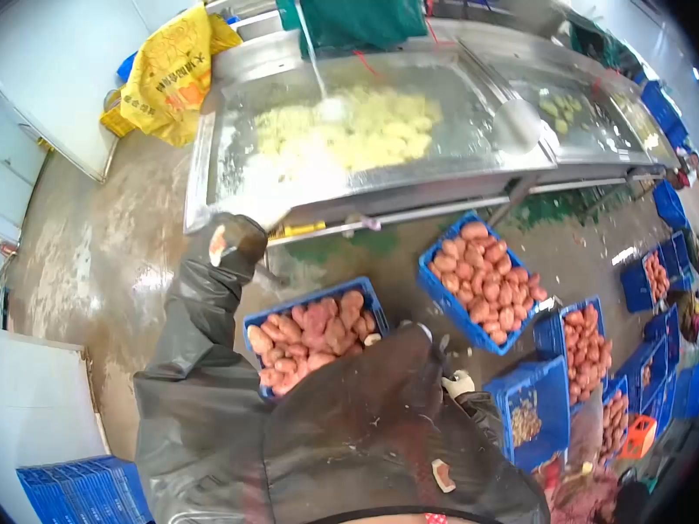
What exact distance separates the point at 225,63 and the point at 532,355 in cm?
208.8

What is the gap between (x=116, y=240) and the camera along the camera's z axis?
5.128 ft

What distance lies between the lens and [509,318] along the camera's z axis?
980 mm

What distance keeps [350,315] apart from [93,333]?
1.976m

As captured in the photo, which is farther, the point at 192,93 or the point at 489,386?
the point at 489,386

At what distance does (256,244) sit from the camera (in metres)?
0.372

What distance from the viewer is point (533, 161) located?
0.666 meters

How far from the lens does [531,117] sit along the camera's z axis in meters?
0.734

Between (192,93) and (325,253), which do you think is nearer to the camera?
(192,93)

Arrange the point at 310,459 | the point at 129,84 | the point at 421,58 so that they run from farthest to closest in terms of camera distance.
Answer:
the point at 421,58, the point at 129,84, the point at 310,459

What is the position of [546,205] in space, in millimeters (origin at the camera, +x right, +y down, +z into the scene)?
(1408, -383, 1483)

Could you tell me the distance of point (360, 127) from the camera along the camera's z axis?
0.861 m

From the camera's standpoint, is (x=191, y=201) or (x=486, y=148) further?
(x=486, y=148)

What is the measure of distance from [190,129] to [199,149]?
13.47 inches

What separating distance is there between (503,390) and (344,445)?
1127 mm

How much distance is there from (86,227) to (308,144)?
2693 mm

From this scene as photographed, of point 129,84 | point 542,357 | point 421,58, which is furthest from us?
point 542,357

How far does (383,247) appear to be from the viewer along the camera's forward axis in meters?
1.378

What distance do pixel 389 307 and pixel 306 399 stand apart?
109.4 cm

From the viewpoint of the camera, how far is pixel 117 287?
1472mm

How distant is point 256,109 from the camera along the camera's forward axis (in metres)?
0.856

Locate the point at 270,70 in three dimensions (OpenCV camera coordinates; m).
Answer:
(-0.307, -0.780, 0.849)

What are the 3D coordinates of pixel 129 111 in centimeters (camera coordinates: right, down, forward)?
(-83.6, -58.6, 64.0)
